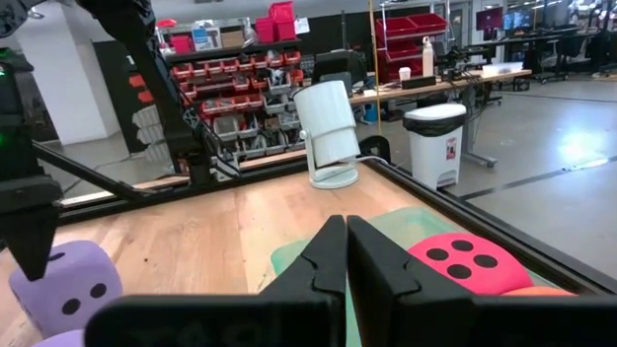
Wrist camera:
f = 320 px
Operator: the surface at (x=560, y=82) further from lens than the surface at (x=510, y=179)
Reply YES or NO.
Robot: YES
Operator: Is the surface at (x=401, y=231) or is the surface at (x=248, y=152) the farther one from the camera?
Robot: The surface at (x=248, y=152)
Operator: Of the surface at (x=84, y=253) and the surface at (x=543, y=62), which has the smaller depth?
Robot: The surface at (x=84, y=253)
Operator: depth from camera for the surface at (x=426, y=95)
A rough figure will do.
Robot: 2.4 m
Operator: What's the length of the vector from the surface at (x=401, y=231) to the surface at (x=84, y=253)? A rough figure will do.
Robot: 0.4 m
